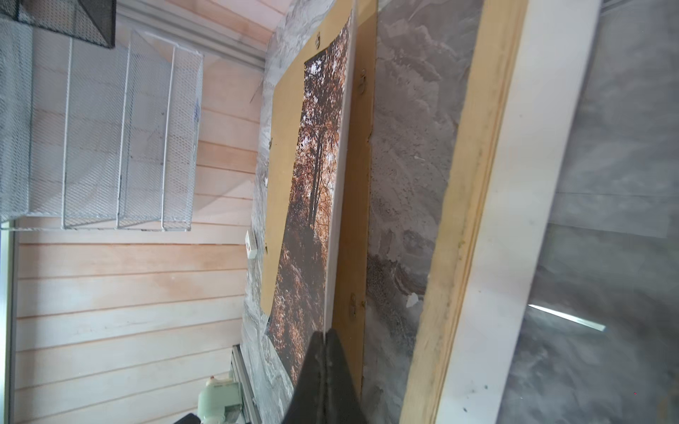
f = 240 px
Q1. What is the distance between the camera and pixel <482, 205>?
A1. Its depth is about 0.122 meters.

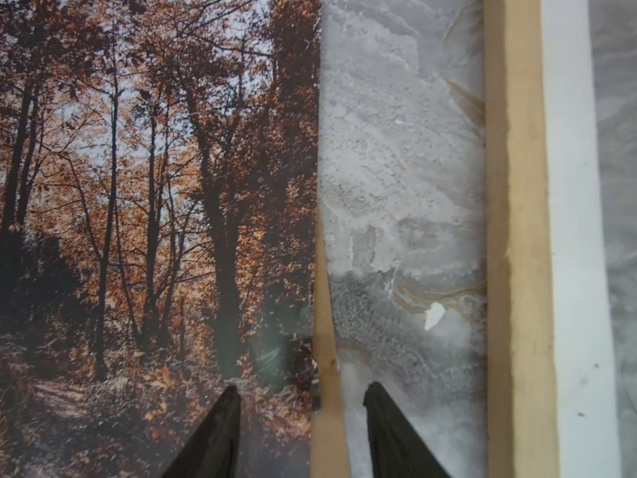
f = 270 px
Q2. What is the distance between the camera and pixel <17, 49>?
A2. Its depth is about 0.201 meters.

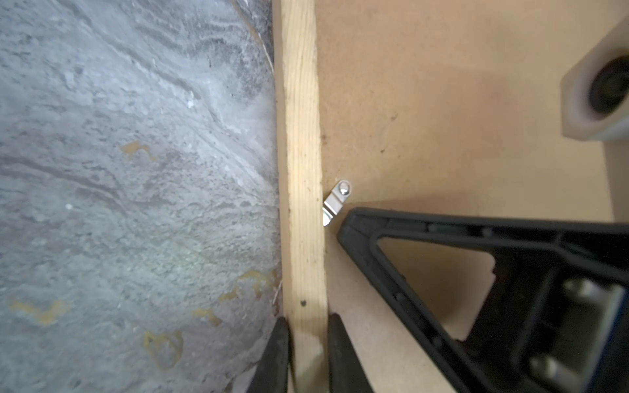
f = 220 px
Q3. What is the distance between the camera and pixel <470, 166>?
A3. Its depth is about 0.118 meters.

